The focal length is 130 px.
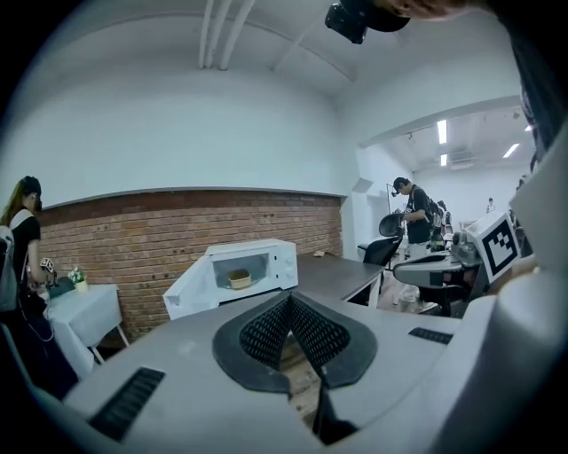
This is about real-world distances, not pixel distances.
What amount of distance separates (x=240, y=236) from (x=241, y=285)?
0.543 metres

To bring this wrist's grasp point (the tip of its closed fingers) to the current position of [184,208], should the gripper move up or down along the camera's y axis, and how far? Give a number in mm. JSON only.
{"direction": "up", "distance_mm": 187}

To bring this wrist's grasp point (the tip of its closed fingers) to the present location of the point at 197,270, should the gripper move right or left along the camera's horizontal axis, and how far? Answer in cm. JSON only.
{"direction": "left", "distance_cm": 27.9}

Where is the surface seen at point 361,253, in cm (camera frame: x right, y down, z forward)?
(103.2, 36.8, 168.3)

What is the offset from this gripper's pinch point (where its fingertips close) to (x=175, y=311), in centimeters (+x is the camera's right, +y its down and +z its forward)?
(-22.9, 11.7, 8.4)

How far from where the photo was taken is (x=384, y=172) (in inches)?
96.17

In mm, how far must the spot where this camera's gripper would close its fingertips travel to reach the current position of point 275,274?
610

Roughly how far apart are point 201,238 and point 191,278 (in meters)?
0.768

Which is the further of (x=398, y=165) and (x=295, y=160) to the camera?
(x=398, y=165)

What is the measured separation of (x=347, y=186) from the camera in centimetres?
162.8

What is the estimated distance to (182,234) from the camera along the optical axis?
863 mm

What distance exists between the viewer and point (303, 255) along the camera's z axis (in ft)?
4.433

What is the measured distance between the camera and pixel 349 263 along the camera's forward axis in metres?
1.009

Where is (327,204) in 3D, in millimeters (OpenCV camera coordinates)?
(527, -280, 1648)

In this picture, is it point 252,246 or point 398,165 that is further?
point 398,165

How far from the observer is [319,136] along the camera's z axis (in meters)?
1.408

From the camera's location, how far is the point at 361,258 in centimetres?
167.8

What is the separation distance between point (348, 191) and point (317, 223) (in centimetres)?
62.9

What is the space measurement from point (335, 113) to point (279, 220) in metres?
1.871

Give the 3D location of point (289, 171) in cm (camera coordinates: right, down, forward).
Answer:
(3.2, -51.2, 119.7)

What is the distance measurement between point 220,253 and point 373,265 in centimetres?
102.8

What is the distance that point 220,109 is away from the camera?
2.776 feet

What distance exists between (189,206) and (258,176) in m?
0.592

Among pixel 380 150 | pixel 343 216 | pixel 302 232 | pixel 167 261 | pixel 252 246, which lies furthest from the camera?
pixel 380 150

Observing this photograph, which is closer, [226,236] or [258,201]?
[226,236]

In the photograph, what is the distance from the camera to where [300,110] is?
4.183 ft

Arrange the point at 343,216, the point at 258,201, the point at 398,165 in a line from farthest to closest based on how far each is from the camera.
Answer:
1. the point at 398,165
2. the point at 343,216
3. the point at 258,201
